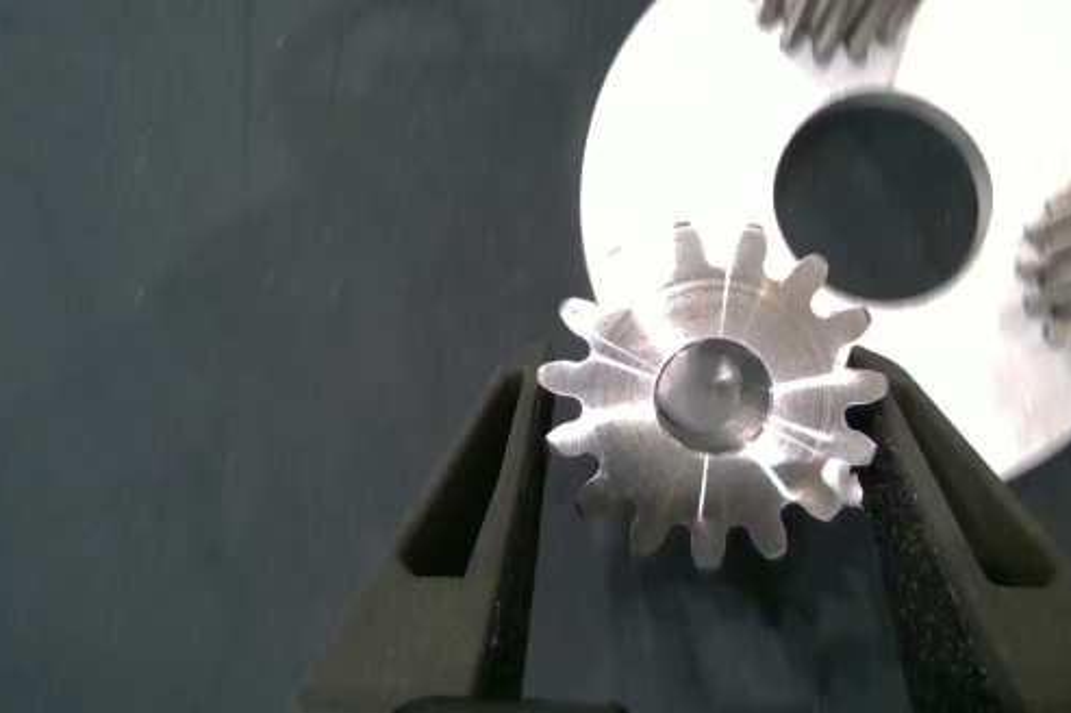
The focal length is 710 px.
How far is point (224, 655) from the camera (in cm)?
15.9
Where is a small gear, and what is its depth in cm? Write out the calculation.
Position in the image: (713, 383)
Edge pixels: (585, 487), (850, 309)
Apparent size = sqrt((850 - 585)^2 + (487 - 309)^2) = 319 px
Physical size ≈ 4.6 cm
Distance = focal length * physical size / apparent size = 710 * 4.6 / 319 = 10.2 cm
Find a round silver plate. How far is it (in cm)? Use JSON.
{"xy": [1022, 72], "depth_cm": 16.8}
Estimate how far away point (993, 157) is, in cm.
16.8
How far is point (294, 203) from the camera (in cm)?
16.4
